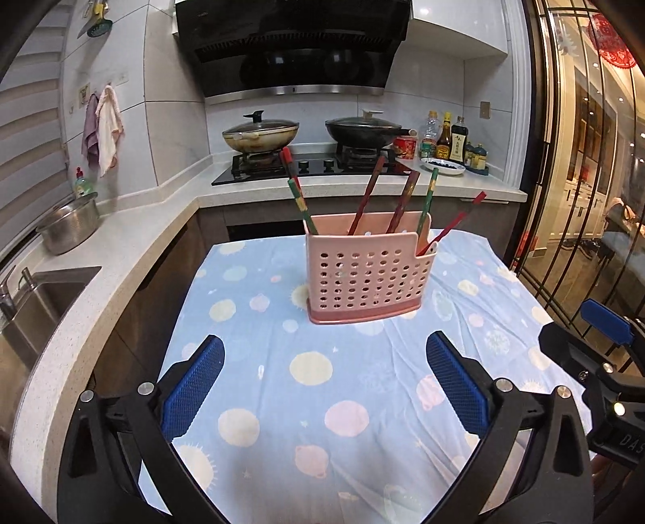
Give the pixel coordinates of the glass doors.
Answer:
(585,181)

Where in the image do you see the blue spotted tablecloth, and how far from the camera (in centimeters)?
(323, 403), 25.2 centimeters

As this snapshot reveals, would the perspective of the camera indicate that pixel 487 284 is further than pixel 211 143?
No

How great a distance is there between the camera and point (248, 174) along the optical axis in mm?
843

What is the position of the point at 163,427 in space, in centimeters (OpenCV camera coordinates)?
(-5.0, 5.2, 5.2)

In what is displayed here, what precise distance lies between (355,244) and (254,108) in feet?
3.679

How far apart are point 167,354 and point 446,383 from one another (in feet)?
1.177

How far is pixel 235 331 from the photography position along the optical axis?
340 millimetres

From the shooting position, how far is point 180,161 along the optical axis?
0.807m

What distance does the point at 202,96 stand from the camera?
3.037ft

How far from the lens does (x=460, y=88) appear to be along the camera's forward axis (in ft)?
3.328

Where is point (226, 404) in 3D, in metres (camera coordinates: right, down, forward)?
(-0.114, 0.169, 0.243)

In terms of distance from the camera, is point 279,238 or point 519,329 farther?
point 279,238

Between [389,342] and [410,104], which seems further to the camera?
[410,104]

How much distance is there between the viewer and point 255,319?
0.361 m

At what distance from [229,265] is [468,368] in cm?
47.2

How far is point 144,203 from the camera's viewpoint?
0.670 meters

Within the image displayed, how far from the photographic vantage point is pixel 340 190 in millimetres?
739

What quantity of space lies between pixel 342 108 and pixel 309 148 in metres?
0.275
